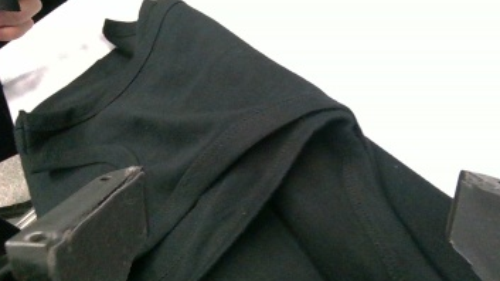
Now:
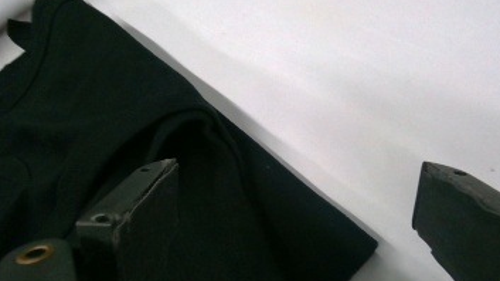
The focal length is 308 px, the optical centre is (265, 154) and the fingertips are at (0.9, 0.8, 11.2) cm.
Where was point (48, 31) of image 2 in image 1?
[157, 30]
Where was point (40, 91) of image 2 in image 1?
[146, 85]
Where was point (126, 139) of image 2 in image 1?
[265, 131]
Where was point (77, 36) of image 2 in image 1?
[186, 35]
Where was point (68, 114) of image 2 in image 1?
[180, 107]
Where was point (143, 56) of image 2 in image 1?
[261, 57]
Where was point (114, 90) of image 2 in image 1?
[230, 85]
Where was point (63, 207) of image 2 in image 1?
[181, 193]
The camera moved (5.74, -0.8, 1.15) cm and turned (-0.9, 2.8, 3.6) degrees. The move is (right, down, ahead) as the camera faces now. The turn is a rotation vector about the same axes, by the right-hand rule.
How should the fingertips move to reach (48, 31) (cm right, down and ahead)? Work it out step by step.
In image 1: (157, 30)
Lens distortion: small
Without the rotation = (157, 30) rotated by (0.9, -2.8, -3.6) degrees = (131, 30)
Shift in x = 131 - 48 = 83 px
Pixels from centre = 131 - 265 = -134 px
Depth = (focal length * move right - pixels from centre * move ahead) / shift = (308 * 5.74 - (-134) * 1.15) / 83 = (1767.92 - (-154.1)) / 83 = 1922.02 / 83 = 23.2 cm
Right of the camera = (x - centre x) * depth / focal length = (48 - 265) * 23.2 / 308 = -16.3 cm
Down from the camera = (y - centre y) * depth / focal length = (31 - 154) * 23.2 / 308 = -9.3 cm
From the fingertips = (right, down, depth) - fingertips = (-16.3, -9.3, 23.2) - (0.9, 0.8, 11.2) = (-17.2, -10.1, 12.0) cm
Between the fingers? no
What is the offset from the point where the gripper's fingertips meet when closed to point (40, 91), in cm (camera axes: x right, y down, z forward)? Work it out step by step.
In image 1: (146, 85)
Lens distortion: small
Without the rotation = (146, 85) rotated by (0.9, -2.8, -3.6) degrees = (124, 87)
Shift in x = 124 - 40 = 84 px
Pixels from centre = 124 - 265 = -141 px
Depth = (focal length * move right - pixels from centre * move ahead) / shift = (308 * 5.74 - (-141) * 1.15) / 84 = (1767.92 - (-162.15)) / 84 = 1930.07 / 84 = 23.0 cm
Right of the camera ~ -17.0 cm
Down from the camera ~ -4.8 cm
From the fingertips = (right, down, depth) - fingertips = (-17.0, -4.8, 23.0) - (0.9, 0.8, 11.2) = (-17.9, -5.6, 11.8) cm
Between the fingers? no
